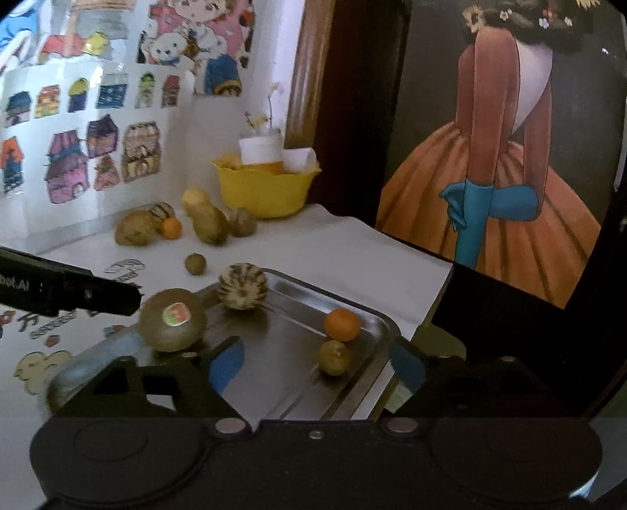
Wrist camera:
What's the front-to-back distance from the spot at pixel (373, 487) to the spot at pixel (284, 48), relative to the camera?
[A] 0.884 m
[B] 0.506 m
B
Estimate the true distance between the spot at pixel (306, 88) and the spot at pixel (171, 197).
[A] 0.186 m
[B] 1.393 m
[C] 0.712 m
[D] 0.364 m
D
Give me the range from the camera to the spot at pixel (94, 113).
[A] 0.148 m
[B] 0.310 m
B
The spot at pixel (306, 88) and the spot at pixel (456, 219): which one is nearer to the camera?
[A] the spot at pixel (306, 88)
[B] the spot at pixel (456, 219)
A
